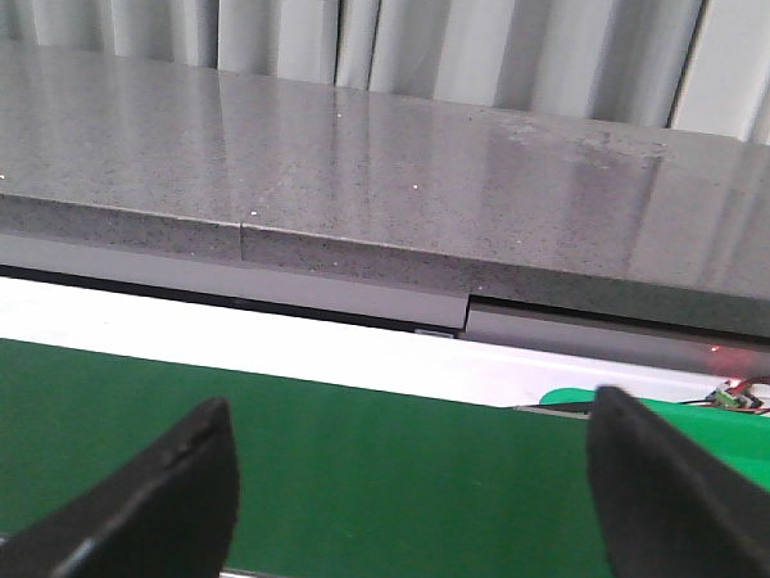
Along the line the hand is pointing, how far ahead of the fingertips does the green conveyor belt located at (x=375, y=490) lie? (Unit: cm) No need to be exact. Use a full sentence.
The gripper's remaining advance to be level with the green conveyor belt located at (x=375, y=490) is 20 cm.

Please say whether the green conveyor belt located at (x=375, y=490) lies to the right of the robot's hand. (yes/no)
No

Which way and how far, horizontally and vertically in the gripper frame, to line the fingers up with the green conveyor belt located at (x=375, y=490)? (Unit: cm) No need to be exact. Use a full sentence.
The sideways and vertical offset from the gripper's axis to the green conveyor belt located at (x=375, y=490) is 2 cm left and 18 cm down.

